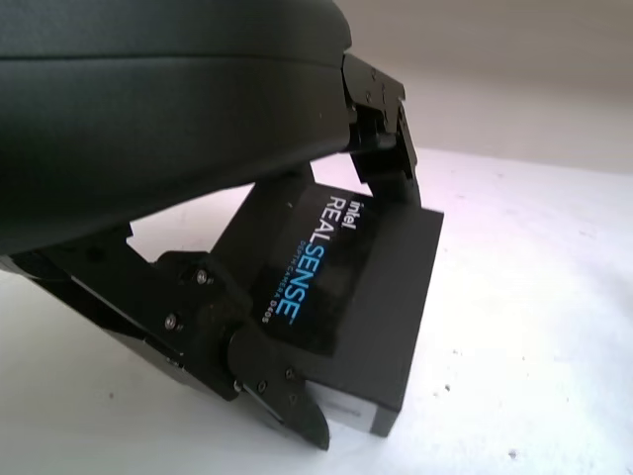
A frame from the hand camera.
<question>How much larger is the depth of the spot at <513, 332> than that of the spot at <269, 428> in centimeters? Number only.</question>
<answer>6.3</answer>
<question>Is the spot at <502, 35> nearer the camera than the spot at <536, 342> is? Return a boolean.</question>
<answer>False</answer>
<question>From the spot at <513, 332>, how far is the spot at <502, 35> in centimeters? Number only.</question>
<answer>28.7</answer>
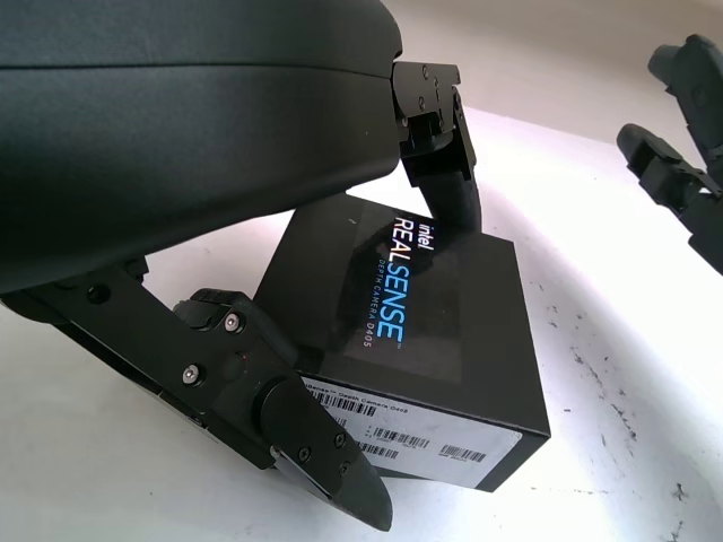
<question>How much larger is the depth of the spot at <211, 382> than that of the spot at <263, 103> in centimeters? Number only.</question>
<answer>2.4</answer>
<question>Is the spot at <670, 444> nearer the camera than the spot at <429, 523> is? Return a boolean.</question>
<answer>False</answer>
<question>From the spot at <536, 254>, how far is the spot at <429, 523> in centimeters? Number only.</question>
<answer>26.1</answer>
